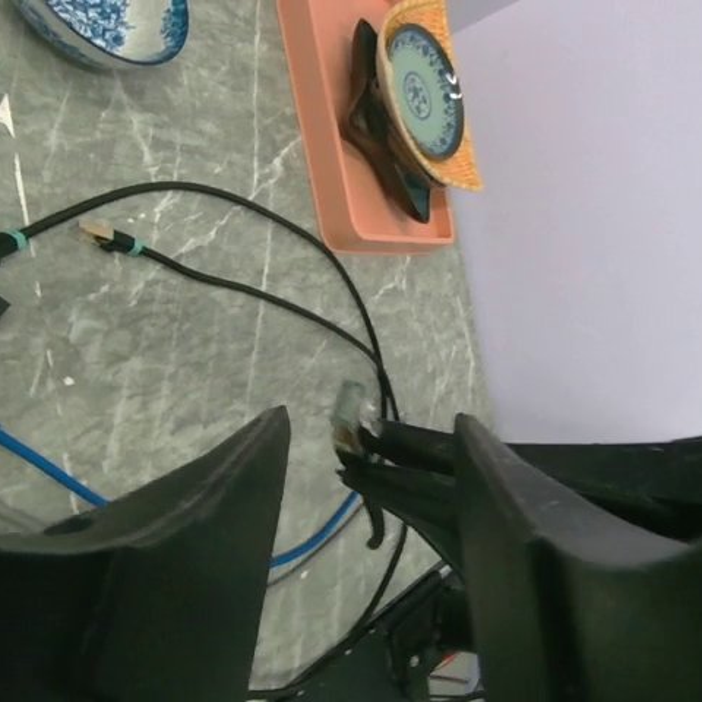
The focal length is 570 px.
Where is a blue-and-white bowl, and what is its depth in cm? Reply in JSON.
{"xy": [110, 35], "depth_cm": 38.6}
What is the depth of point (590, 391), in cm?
80.5
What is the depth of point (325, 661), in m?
0.475
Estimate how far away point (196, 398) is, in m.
0.415
